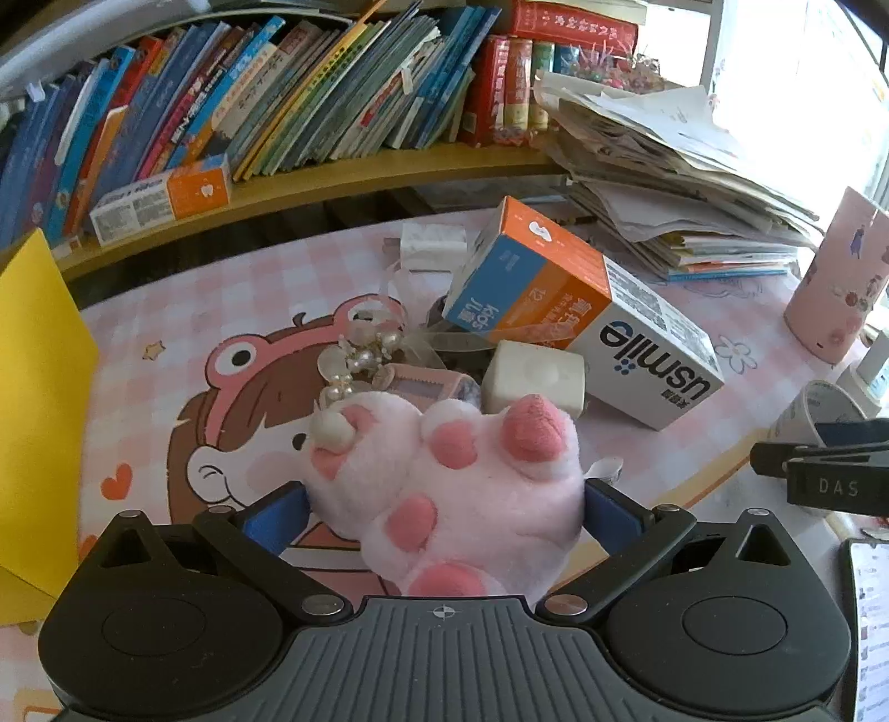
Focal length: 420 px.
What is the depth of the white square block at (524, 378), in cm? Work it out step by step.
Actual span ≈ 4.5 cm
Edges: (484, 376), (584, 381)
Span in pixels = √((584 − 484)² + (381 − 376)²) = 100 px
Distance = focal length × actual span ÷ span in pixels = 420 × 4.5 ÷ 100 = 18.9 cm
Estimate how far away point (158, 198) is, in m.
0.287
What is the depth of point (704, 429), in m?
0.225
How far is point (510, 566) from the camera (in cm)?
11.4
